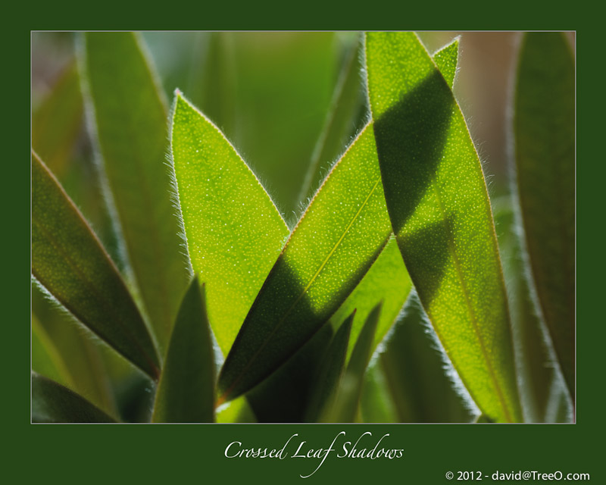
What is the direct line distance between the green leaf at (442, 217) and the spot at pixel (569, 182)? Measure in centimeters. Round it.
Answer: approx. 5 cm
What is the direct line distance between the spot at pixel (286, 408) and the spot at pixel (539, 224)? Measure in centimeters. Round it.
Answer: approx. 7 cm
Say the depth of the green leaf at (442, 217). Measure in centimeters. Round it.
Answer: approx. 15 cm
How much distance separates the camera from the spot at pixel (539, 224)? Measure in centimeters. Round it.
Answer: approx. 20 cm
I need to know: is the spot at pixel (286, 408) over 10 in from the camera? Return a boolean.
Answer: false
